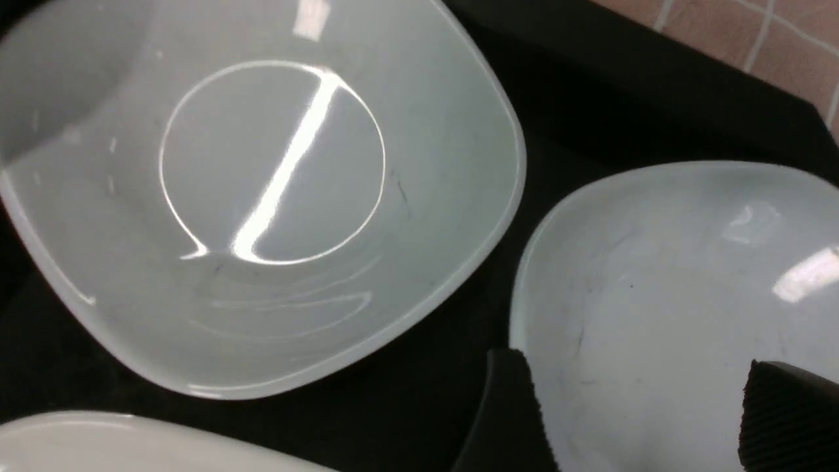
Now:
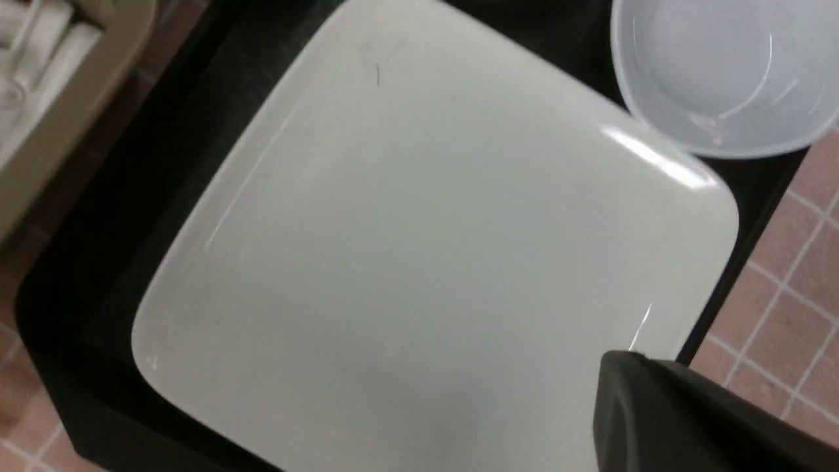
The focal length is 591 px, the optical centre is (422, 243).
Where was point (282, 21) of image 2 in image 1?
out of view
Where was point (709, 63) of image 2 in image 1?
[683, 411]
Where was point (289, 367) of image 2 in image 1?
out of view
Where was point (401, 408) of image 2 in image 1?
out of view
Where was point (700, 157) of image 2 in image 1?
out of view
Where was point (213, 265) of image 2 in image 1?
out of view
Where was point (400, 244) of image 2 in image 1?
out of view
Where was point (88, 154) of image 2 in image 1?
out of view
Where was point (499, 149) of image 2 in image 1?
out of view
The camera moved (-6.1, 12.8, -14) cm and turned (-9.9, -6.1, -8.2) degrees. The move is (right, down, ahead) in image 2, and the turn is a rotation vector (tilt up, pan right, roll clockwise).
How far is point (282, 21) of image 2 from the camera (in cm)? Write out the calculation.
In image 1: out of view, so can't triangulate
Depth by eye ≈ 29.8 cm
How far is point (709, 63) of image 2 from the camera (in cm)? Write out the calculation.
In image 1: (683, 411)
Lens distortion: small
Corrected for the turn = (683, 411) rotated by (9.9, 6.1, 8.2) degrees = (729, 351)
Disparity in y = 351 − 63 = 288 px
Pixels from centre = 351 − 243 = 108 px
Depth = (focal length × move down − pixels from centre × move ahead) ÷ disparity = (591 × 12.8 − 108 × (-14)) ÷ 288 = (7564.8 − (-1512)) ÷ 288 = 9076.8 ÷ 288 = 31.5 cm
